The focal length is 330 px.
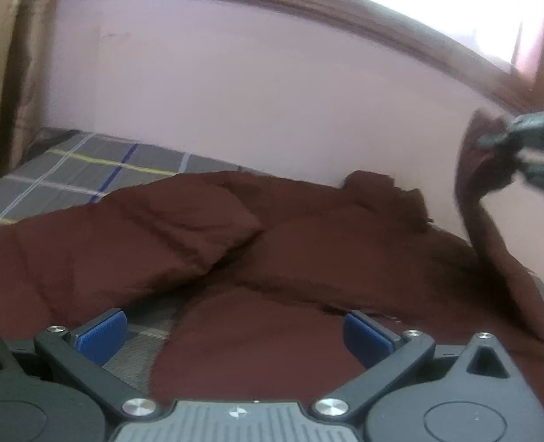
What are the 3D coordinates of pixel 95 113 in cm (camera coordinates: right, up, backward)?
(-37.5, 24.0, -61.2)

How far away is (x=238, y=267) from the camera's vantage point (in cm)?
31.9

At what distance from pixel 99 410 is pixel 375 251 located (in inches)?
16.48

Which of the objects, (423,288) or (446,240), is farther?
(446,240)

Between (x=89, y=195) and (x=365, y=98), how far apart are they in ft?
1.764

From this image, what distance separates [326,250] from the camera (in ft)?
1.284

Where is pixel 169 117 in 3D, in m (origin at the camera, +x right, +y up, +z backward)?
(-0.205, 0.215, -0.627)

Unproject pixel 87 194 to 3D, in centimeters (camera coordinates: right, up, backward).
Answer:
(-26.4, 4.2, -42.0)

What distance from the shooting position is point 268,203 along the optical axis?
45.5 centimetres

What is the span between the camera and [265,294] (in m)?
0.301

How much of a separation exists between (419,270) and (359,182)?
9.11 inches

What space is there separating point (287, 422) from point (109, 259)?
0.831ft

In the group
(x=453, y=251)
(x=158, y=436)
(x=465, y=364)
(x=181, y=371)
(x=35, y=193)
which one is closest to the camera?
(x=158, y=436)

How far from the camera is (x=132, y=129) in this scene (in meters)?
0.634

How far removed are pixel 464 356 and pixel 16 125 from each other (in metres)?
0.772

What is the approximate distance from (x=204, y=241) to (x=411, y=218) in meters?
0.418

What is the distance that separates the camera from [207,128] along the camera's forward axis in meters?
0.640

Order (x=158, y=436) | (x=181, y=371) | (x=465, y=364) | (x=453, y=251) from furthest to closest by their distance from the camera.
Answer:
(x=453, y=251)
(x=181, y=371)
(x=465, y=364)
(x=158, y=436)

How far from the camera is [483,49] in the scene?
1.890 ft

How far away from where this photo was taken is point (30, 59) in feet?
1.552

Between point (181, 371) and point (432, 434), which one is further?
point (181, 371)

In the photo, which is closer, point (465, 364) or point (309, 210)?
point (465, 364)

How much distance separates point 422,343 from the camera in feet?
0.296
